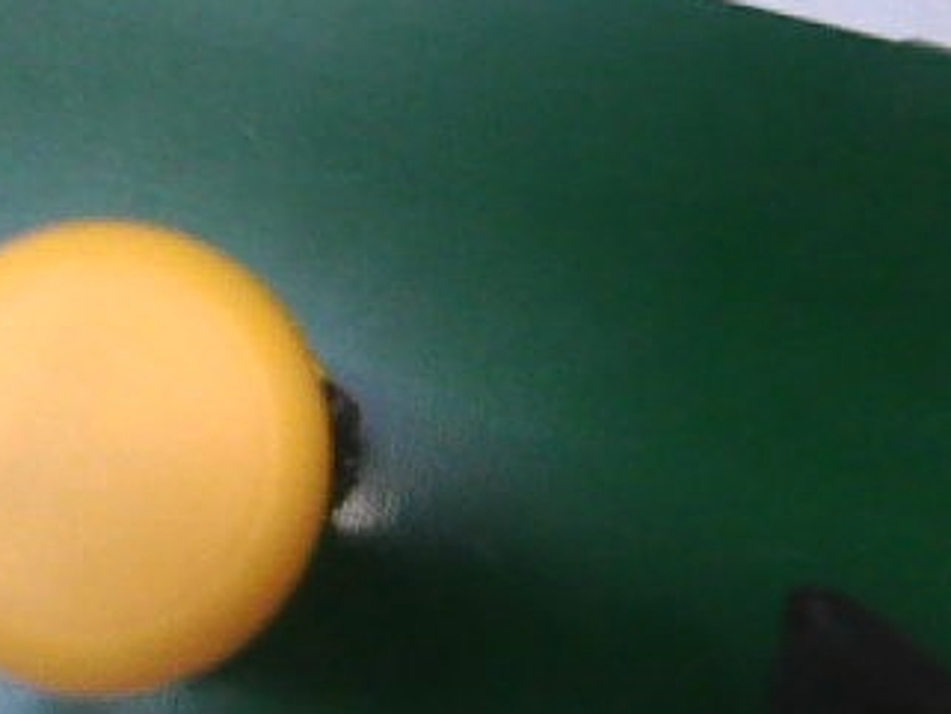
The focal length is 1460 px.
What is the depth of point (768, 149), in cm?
19.9
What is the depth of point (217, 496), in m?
0.108
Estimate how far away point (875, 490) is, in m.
0.190
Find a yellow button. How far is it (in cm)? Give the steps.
Location: (102, 454)
Edge pixels: (105, 223), (105, 691)
Size in pixels = 691 − 223 = 468 px
True size ≈ 3.6 cm
Distance = focal length × true size ÷ size in pixels = 1460 × 3.6 ÷ 468 = 11.2 cm
